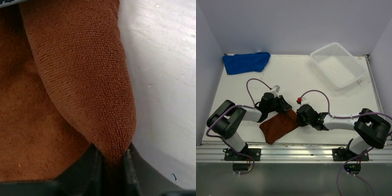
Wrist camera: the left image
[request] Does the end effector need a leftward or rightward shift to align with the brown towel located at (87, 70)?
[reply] Left
